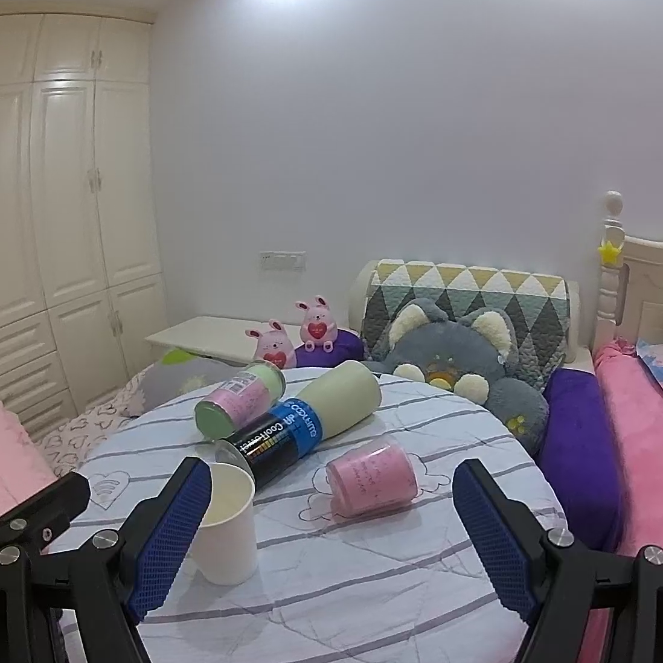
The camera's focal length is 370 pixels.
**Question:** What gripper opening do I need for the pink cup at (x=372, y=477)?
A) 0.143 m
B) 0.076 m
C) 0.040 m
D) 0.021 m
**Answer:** B)

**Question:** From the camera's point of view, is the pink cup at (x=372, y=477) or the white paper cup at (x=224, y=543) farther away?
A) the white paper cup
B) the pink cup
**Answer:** B)

